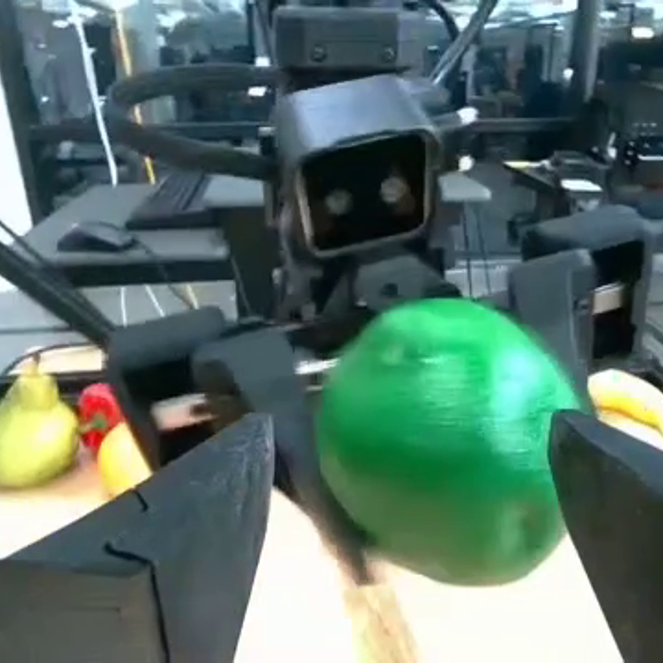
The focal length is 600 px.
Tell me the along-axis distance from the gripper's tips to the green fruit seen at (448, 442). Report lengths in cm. About 2 cm.
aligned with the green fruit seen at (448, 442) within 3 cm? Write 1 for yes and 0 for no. 1
